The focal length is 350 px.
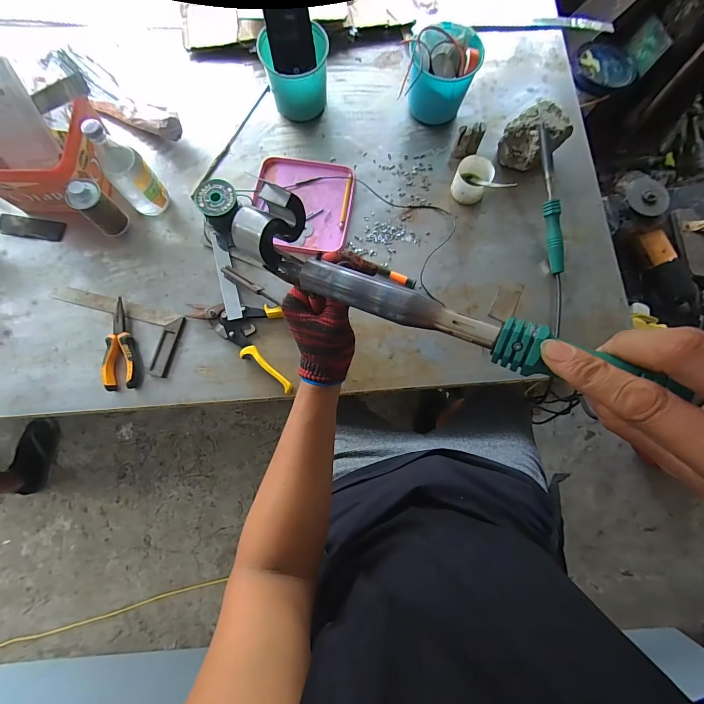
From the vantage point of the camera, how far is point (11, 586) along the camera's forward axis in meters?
1.208

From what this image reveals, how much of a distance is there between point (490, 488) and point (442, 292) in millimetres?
335

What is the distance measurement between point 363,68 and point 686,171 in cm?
150.2

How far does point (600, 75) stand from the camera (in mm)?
1191

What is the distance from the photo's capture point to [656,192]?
0.766 meters

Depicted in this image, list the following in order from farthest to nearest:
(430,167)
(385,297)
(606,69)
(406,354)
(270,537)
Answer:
(606,69)
(430,167)
(406,354)
(270,537)
(385,297)

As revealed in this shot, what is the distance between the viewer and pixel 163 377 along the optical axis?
0.604m

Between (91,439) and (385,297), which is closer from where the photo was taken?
(385,297)

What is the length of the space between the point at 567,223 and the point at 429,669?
2.335ft

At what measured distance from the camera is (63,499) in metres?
1.260

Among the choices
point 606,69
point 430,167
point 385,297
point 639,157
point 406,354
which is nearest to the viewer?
point 385,297

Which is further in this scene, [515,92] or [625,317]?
[515,92]

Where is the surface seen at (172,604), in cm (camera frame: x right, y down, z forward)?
(-61.6, 86.6, 119.0)

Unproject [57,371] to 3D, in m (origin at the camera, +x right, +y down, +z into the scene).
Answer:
(-0.509, 0.035, 0.601)

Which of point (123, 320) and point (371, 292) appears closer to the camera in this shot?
point (371, 292)

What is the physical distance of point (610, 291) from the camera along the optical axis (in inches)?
25.06

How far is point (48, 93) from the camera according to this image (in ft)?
1.751

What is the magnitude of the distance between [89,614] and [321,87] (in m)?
1.704

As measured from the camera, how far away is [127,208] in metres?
0.664

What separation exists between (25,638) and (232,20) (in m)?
1.888

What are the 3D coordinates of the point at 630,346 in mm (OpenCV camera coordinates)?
(135, -2, 170)

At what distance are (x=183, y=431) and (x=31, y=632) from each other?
2.631 ft

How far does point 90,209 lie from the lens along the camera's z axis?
59.6 centimetres
